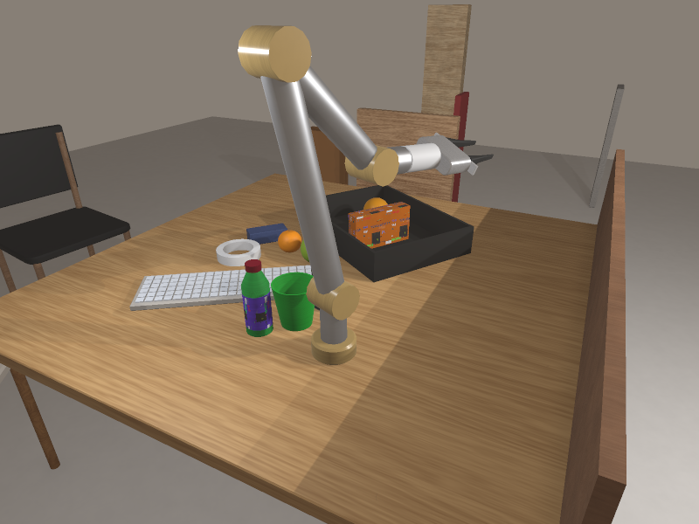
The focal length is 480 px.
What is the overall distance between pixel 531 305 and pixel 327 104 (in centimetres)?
63.1

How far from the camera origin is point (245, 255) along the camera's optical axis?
1174mm

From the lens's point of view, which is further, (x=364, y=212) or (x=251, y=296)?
(x=364, y=212)

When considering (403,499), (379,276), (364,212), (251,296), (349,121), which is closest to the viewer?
(403,499)

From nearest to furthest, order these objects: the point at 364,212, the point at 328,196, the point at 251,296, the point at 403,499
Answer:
the point at 403,499 < the point at 251,296 < the point at 364,212 < the point at 328,196

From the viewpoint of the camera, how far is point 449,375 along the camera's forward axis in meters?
0.82

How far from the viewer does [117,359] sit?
2.810 feet

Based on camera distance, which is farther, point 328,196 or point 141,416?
point 328,196

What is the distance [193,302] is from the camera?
1.01m

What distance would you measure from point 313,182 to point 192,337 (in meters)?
0.43

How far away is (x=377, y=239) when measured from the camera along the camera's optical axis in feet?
4.11

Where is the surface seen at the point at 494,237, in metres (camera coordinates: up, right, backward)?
(0.066, 0.400, -1.323)

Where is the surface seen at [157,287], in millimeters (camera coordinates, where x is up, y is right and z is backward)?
(-56, -420, -1049)

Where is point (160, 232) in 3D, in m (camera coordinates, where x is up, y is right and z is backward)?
(0.083, -0.537, -1.358)

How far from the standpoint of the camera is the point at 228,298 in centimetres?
101.6

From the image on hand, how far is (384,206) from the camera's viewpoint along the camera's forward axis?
1.26m

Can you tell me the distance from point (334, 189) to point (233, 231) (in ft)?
1.53

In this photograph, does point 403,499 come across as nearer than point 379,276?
Yes

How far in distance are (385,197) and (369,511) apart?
105.1 centimetres

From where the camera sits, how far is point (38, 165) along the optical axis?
2122 mm

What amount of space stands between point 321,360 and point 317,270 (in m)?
0.18

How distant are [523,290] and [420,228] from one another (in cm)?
39.2

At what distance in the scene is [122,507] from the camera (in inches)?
55.27
